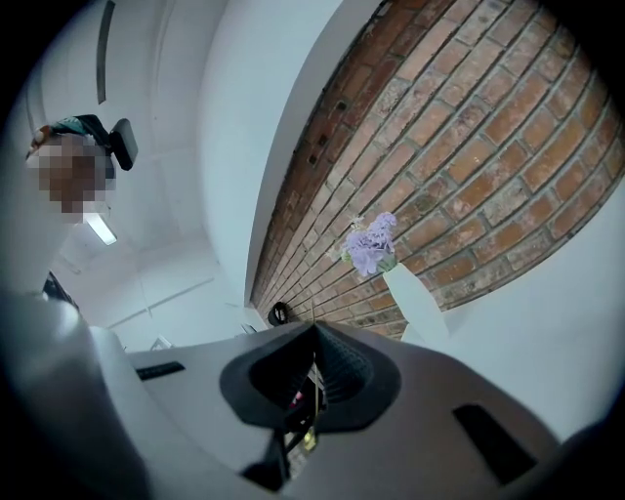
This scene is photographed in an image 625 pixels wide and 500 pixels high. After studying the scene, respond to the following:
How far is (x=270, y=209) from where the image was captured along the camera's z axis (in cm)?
68.2

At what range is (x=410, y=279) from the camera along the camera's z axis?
0.266 m

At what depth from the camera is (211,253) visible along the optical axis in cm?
244.5

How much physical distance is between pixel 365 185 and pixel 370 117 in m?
0.187

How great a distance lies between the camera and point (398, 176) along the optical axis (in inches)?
12.38

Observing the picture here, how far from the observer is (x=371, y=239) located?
254 mm

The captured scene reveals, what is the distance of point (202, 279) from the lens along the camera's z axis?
2.159 metres

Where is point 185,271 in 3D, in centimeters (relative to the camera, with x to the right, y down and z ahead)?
(-225.5, 36.7, 207.2)

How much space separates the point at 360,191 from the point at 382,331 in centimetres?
52.7

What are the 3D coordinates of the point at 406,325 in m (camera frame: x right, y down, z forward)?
(0.318, 0.259, 0.430)

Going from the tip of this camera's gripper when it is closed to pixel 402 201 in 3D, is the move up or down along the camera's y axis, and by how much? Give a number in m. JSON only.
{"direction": "up", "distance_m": 0.177}

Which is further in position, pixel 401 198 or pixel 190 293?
pixel 190 293

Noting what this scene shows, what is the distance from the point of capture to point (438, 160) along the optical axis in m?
0.237

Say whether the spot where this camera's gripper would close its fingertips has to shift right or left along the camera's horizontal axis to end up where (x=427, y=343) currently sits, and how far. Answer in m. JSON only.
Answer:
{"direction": "right", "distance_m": 0.273}

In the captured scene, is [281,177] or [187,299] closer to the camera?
[281,177]

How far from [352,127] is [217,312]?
2.717m

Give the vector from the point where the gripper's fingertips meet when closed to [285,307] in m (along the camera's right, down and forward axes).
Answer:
(-0.233, 0.412, 1.057)

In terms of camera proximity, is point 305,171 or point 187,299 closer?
point 305,171

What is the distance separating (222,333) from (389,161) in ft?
8.883

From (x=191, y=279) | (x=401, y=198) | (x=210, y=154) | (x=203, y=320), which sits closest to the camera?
(x=401, y=198)

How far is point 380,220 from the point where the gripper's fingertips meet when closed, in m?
0.231

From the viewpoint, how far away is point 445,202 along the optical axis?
0.259 m

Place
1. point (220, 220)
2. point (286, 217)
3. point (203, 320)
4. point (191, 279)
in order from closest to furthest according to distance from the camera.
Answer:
point (286, 217) < point (220, 220) < point (203, 320) < point (191, 279)

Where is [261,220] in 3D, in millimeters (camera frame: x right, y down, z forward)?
(-264, -152, 698)

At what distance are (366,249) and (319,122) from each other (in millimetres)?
451

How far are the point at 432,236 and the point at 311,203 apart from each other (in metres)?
0.425

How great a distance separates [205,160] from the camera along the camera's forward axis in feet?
3.508
